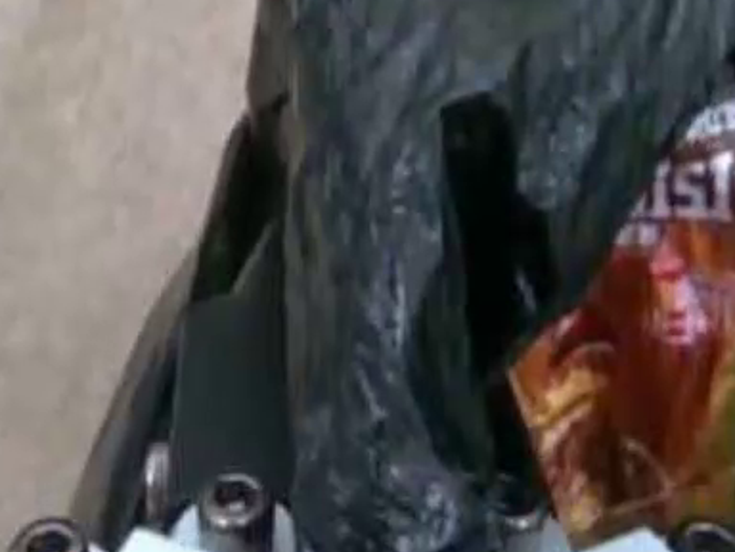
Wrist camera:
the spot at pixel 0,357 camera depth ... 41.9cm
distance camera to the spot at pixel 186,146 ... 47.9cm
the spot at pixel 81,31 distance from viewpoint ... 48.8cm
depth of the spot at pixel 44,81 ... 47.3cm
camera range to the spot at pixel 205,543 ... 9.4cm
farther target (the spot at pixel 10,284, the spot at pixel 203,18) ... the spot at pixel 203,18
